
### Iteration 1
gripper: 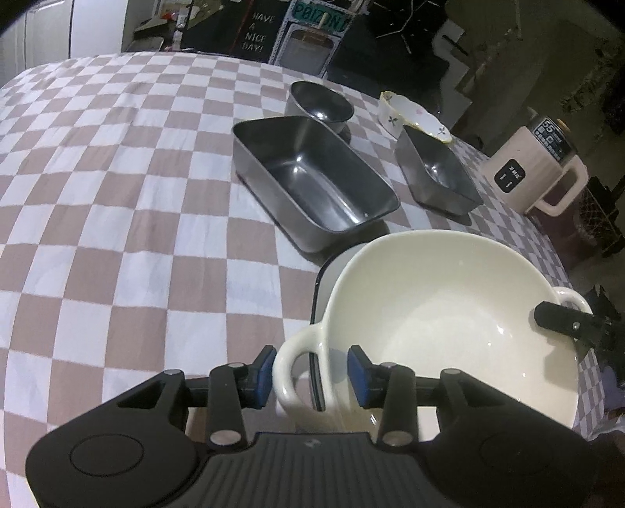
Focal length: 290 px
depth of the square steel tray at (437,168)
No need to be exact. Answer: That's 40 centimetres.
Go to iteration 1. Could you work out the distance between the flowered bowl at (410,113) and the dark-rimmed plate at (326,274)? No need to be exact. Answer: 48 centimetres or so.

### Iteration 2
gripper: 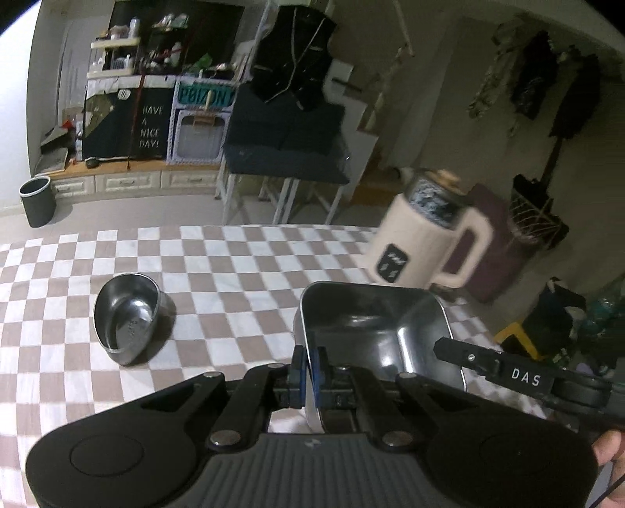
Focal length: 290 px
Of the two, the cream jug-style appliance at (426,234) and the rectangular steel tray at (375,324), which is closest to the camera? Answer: The rectangular steel tray, I think.

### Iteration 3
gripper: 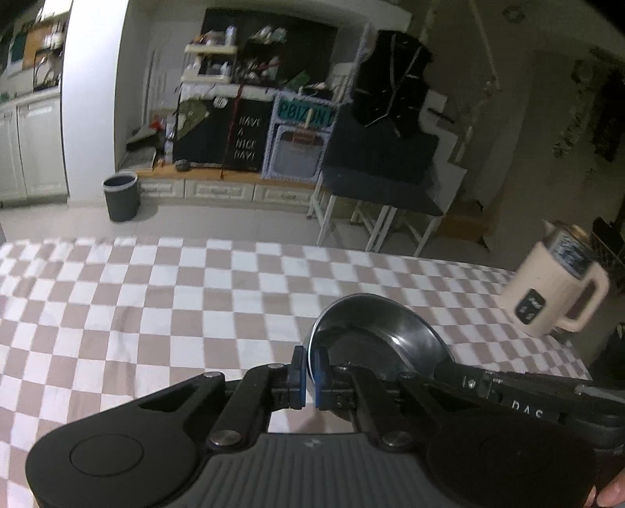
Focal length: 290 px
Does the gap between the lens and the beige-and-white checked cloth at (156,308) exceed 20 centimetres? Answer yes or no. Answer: yes
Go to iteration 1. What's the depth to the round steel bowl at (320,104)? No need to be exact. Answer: Somewhere near 34 centimetres.
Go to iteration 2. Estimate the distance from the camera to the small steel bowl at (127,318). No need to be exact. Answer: 32 centimetres.
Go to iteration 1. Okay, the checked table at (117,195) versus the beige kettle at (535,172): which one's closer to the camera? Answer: The closer one is the checked table.
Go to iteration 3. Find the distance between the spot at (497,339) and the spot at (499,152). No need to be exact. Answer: 264 centimetres or so.
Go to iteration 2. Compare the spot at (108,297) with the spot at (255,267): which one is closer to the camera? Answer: The spot at (108,297), I think.
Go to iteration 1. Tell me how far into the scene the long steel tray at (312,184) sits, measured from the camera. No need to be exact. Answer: Roughly 28 centimetres from the viewpoint.
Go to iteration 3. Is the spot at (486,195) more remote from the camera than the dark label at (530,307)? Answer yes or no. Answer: yes
